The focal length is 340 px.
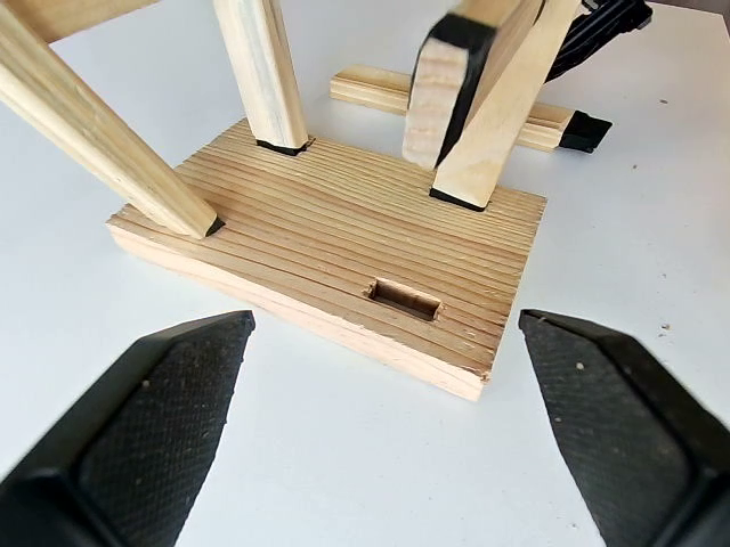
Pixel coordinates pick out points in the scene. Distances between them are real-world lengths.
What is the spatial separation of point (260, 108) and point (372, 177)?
0.085 metres

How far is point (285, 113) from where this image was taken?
22.6 centimetres

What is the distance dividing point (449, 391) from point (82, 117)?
20.1 centimetres

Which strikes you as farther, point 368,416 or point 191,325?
point 368,416

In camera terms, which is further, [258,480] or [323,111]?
[323,111]

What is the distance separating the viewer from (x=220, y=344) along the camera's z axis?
82 millimetres

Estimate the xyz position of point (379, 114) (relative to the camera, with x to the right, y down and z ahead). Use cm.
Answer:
(0.4, -17.3, 33.1)

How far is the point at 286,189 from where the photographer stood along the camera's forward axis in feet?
0.761

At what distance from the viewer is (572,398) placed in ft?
0.245

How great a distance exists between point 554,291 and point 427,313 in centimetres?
8.7

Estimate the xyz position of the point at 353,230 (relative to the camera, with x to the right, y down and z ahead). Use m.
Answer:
(-0.014, -0.039, 0.209)

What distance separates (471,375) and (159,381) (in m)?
0.127

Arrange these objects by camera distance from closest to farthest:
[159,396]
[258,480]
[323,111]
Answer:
[159,396]
[258,480]
[323,111]

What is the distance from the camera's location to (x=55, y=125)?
0.136 m

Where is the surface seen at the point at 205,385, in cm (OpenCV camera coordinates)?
(-3.7, 2.0, 7.5)

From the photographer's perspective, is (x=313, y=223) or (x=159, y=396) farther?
(x=313, y=223)

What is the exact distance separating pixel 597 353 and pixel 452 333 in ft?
0.331

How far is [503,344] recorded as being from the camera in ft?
0.625

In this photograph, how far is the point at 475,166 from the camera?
206mm

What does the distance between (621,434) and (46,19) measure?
21.8 cm

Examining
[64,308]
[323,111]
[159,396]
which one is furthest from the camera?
[323,111]

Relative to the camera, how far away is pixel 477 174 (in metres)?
0.208

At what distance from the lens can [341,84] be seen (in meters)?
0.330
